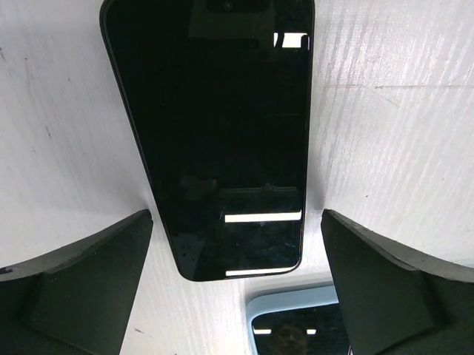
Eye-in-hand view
Prompt: teleop check: sideways distance from claw to the phone at pixel [212, 73]? Tell me briefly.
Response: Best guess: 0.008 m left.

Prompt: Project the fingertip-to-phone at pixel [212, 73] vector onto the approach axis: how long is it? Answer in a sentence.
Response: The phone at pixel [212, 73] is 0.019 m ahead.

